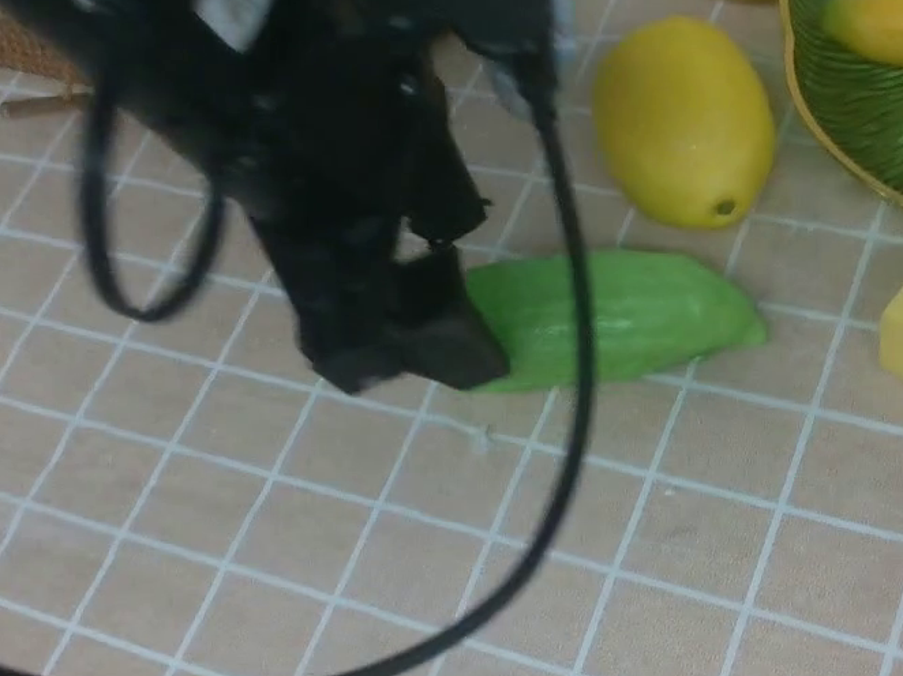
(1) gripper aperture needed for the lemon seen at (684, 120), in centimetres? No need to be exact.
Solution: I'd say 6 cm.
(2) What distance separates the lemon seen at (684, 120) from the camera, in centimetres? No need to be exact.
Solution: It's about 45 cm away.
